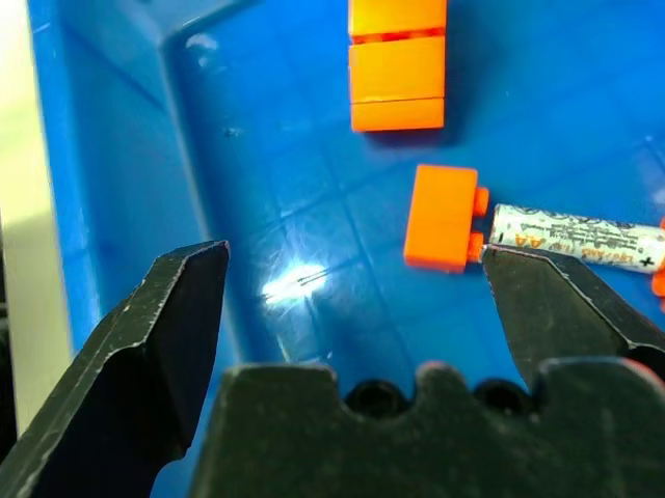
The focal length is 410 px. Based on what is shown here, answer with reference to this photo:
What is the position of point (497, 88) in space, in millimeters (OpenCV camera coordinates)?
(61, -57, 145)

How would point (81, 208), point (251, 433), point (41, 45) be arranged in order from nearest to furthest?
point (251, 433) < point (81, 208) < point (41, 45)

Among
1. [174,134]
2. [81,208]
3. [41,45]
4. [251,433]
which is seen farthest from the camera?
[174,134]

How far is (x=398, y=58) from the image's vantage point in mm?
128

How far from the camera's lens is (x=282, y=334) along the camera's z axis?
0.452 feet

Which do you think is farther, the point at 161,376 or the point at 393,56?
the point at 393,56

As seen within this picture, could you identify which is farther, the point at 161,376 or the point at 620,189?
the point at 620,189

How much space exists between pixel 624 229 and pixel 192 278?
0.12 m

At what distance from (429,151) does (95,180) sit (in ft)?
0.34

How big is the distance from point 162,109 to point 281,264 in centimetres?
7.9

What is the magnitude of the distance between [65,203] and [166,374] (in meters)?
0.07

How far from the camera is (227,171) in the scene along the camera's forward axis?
0.16 metres

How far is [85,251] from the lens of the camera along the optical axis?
95 millimetres

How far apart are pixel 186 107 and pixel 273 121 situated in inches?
1.61

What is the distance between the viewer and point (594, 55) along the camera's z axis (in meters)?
0.14

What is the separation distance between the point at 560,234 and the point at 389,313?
5.6 cm

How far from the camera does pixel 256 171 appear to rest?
15.9 centimetres

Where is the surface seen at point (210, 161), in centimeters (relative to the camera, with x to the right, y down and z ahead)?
(-4.7, -3.5, 16.4)

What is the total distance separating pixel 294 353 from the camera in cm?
13.6

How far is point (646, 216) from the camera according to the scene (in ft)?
0.41

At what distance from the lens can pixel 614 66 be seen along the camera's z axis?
13.9 cm

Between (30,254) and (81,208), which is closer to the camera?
(81,208)

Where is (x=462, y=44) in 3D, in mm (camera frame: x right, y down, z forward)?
(51, -77, 153)
